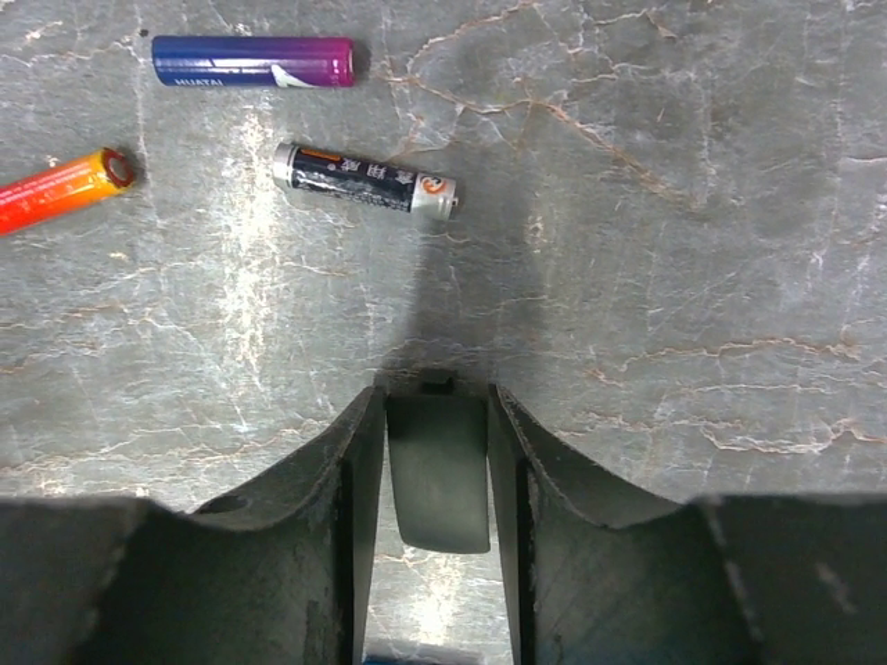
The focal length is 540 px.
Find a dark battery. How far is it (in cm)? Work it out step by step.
Location: (322, 172)
Opposite edges: (273, 162), (456, 200)
Span in pixels = √((456 − 273)² + (200 − 162)²) = 187 px
Actual span ≈ 4.3 cm
Depth = focal length × actual span / span in pixels = 540 × 4.3 / 187 = 12.4 cm
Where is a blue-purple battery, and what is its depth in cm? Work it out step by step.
Location: (186, 61)
Opposite edges: (153, 61), (352, 61)
Span in pixels = 352 − 153 = 199 px
Actual span ≈ 4.3 cm
Depth = focal length × actual span / span in pixels = 540 × 4.3 / 199 = 11.7 cm
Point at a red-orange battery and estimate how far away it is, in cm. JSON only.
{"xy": [78, 183], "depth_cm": 12.4}
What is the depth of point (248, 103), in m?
0.127
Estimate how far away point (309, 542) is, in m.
0.063
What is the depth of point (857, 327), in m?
0.146
